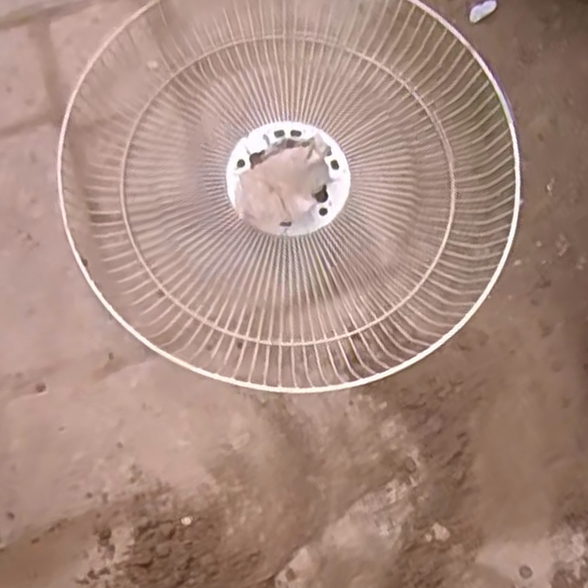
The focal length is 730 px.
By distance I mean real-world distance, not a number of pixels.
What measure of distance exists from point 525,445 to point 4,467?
1.287 ft

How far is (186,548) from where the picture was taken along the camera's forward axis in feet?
1.754

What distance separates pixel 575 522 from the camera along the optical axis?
22.03 inches

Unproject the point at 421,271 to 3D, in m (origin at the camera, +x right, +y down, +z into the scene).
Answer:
(0.102, -0.018, 0.587)

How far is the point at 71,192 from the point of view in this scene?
55.6cm

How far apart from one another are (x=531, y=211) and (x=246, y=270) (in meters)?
0.240

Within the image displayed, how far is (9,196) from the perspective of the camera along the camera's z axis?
58.8 centimetres

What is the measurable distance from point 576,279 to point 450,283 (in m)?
0.107

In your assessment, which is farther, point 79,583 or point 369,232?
point 369,232

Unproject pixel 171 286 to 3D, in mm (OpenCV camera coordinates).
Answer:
(-96, -6, 571)

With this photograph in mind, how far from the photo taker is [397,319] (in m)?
0.579

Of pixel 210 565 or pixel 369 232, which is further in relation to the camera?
pixel 369 232

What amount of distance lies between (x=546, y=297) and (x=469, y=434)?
12.9 cm

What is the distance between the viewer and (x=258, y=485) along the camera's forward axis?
0.557m

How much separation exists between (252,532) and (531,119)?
0.405m

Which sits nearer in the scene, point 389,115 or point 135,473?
point 135,473

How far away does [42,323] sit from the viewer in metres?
0.565

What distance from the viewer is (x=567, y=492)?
55.8 cm

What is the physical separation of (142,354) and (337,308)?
0.516 feet

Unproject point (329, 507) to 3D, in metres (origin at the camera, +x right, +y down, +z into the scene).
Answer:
(0.026, 0.159, 0.555)

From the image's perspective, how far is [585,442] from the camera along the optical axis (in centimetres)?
56.7
